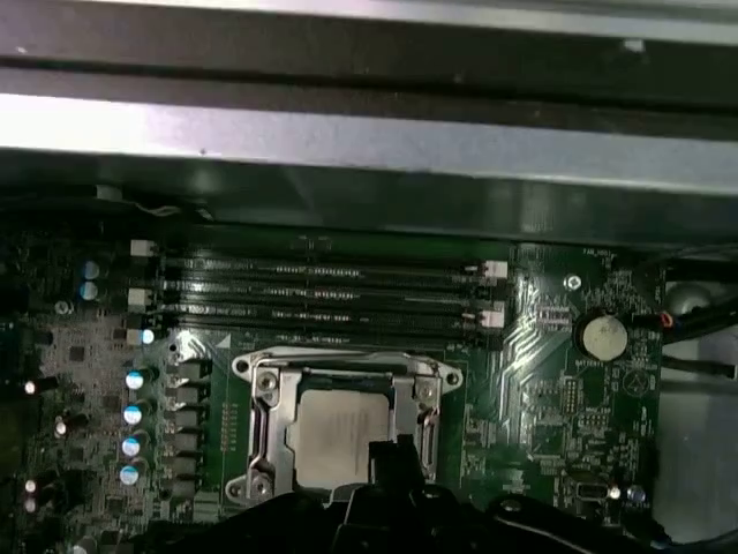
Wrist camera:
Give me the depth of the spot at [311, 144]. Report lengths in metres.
approx. 0.056 metres
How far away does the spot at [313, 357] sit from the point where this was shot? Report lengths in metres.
approx. 0.202 metres
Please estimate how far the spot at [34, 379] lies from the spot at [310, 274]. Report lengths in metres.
approx. 0.126 metres
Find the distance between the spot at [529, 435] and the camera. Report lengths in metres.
approx. 0.206 metres
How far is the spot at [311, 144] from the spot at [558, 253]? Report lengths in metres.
approx. 0.173 metres
